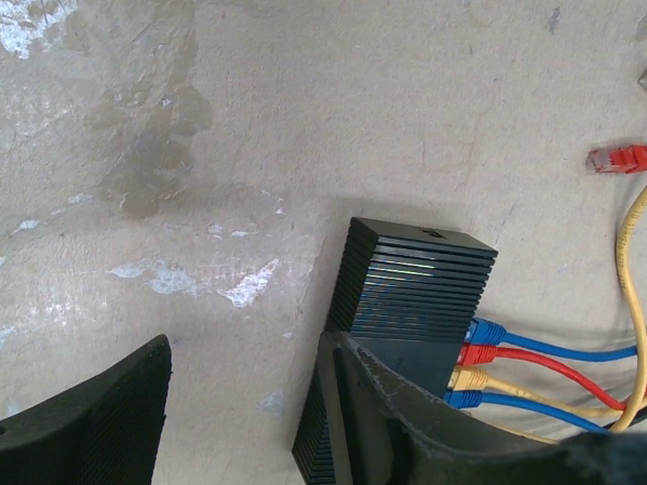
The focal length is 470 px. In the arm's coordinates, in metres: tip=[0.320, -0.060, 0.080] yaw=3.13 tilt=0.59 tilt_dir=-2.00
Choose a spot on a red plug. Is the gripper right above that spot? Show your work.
Red plug: pixel (632, 159)
Going straight down, the gripper lands at: (219, 270)
Gap right in the picture ≈ 0.222 m
Gap up in the picture ≈ 0.050 m
Picture right, in the arm's axes = (cos(yaw), sin(yaw)) = (cos(3.13), sin(3.13)) = (-1.000, 0.012)
Picture up, in the arm's axes = (-sin(yaw), cos(yaw)) = (-0.012, -1.000)
Move = gap right · picture right + gap up · picture up = 0.222 · (-1.000, 0.012) + 0.050 · (-0.012, -1.000) = (-0.223, -0.047) m
Goal = tip + move = (0.320, -0.060) + (-0.223, -0.047) = (0.097, -0.107) m
Distance to move = √((-0.223)² + (-0.047)²) = 0.228 m
Lined up (within 0.02 m)? 0.228 ≥ 0.02, so no
